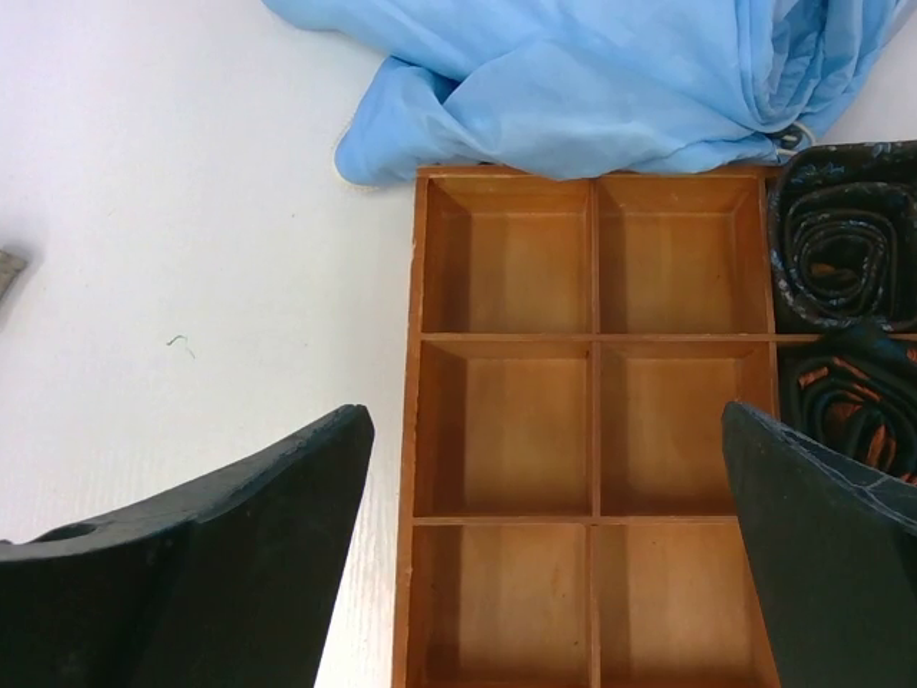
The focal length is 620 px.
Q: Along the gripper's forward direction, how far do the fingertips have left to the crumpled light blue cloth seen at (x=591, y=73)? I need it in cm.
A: Looks like 17.1 cm.
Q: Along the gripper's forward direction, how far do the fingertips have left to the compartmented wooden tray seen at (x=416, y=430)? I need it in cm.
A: Looks like 6.9 cm.
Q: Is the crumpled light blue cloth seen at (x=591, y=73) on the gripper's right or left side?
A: Hmm, right.
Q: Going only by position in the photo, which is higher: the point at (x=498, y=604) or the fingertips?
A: In the photo, the fingertips appear higher than the point at (x=498, y=604).
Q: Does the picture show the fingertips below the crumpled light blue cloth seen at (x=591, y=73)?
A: Yes.
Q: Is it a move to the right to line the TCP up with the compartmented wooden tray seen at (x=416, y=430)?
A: No.
